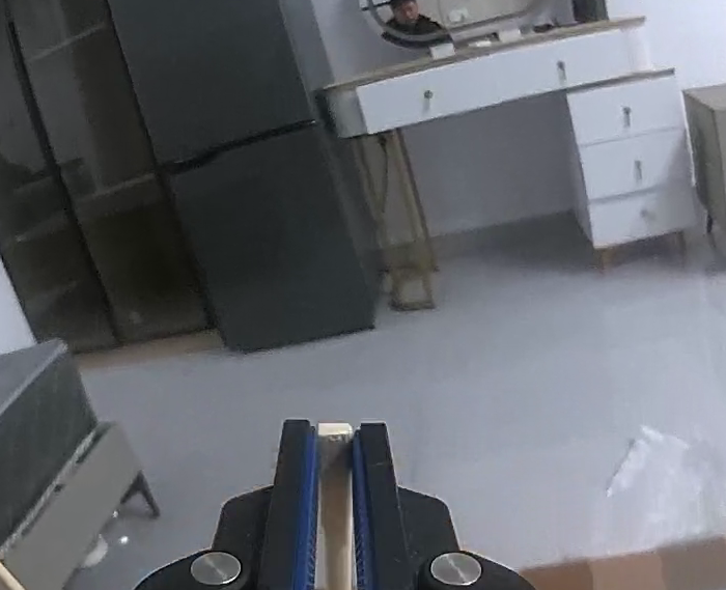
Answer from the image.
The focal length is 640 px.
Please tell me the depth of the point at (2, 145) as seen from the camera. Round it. 195 centimeters
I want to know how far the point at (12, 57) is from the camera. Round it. 182 centimeters
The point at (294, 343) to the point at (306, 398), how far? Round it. 36 centimeters
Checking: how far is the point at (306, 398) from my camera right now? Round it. 166 centimeters
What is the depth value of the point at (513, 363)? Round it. 156 centimeters
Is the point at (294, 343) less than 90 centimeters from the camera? No
